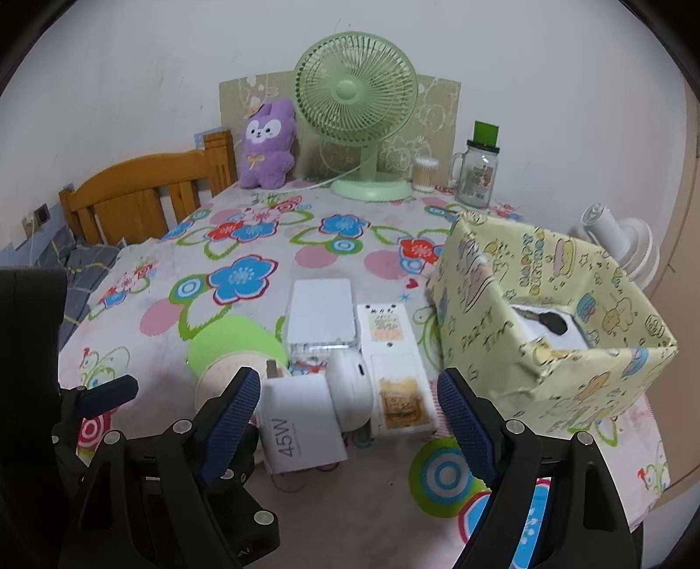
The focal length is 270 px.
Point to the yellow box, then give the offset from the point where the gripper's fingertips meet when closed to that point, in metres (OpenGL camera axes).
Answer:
[556,333], offset (0.217, 0.002, -0.090)

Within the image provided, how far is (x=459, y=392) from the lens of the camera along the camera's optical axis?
0.091 metres

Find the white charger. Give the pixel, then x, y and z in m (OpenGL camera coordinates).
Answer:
(302, 423), at (-0.025, -0.069, -0.138)

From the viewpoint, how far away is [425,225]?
1.355 feet

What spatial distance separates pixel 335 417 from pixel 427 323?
137 millimetres

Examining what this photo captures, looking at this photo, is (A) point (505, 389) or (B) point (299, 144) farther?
(B) point (299, 144)

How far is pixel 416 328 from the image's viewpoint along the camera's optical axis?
24.0 cm

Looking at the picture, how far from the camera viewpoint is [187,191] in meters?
0.637

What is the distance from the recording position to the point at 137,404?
6.38 inches

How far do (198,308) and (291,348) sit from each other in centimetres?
13.6

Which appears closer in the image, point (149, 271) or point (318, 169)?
point (149, 271)

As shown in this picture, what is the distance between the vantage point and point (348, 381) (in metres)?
0.154

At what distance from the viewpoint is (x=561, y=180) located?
53.5 cm

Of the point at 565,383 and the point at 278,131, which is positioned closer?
the point at 565,383

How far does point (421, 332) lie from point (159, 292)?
30.2 centimetres

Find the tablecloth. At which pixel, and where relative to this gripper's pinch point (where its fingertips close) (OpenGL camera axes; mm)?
[350,504], offset (0, -85, 2)

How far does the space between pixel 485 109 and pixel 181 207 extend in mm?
882

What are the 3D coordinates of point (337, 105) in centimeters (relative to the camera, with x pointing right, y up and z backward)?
(-1.7, 31.3, -35.3)

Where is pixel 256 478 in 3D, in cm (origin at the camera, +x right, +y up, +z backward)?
(-5.8, -11.3, -13.6)

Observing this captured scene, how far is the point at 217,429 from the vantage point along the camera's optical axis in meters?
0.072
